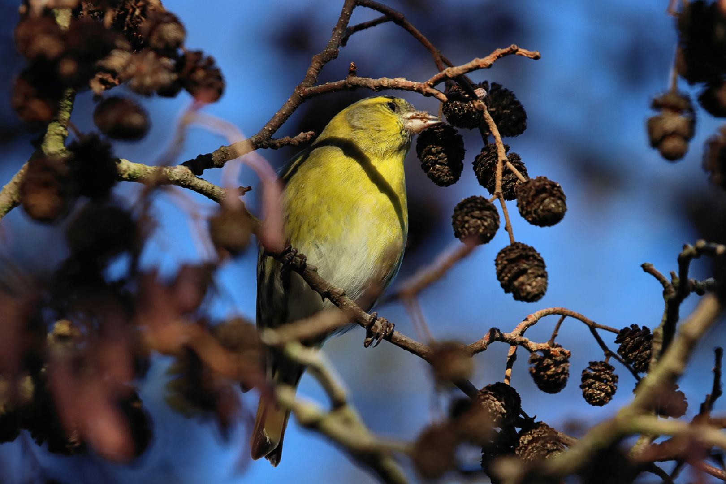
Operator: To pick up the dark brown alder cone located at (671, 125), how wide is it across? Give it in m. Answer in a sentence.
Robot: The width across the dark brown alder cone located at (671, 125) works out to 0.013 m.
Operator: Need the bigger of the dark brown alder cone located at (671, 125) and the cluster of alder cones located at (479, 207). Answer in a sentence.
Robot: In actual size, the bigger of the cluster of alder cones located at (479, 207) and the dark brown alder cone located at (671, 125) is the cluster of alder cones.
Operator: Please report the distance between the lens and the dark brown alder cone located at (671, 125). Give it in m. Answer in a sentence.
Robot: Along the camera's viewing axis, the dark brown alder cone located at (671, 125) is 0.257 m out.
